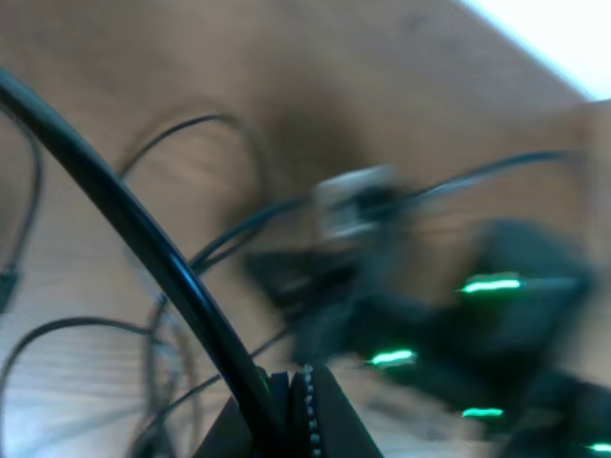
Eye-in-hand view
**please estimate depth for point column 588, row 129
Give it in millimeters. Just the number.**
956

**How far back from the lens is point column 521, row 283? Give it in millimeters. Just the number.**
235

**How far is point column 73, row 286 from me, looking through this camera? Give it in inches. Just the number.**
13.7

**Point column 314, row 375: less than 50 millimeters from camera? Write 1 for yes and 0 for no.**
0

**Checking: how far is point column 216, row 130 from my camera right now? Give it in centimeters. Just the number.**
43.0

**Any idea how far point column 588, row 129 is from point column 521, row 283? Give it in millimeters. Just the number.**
883

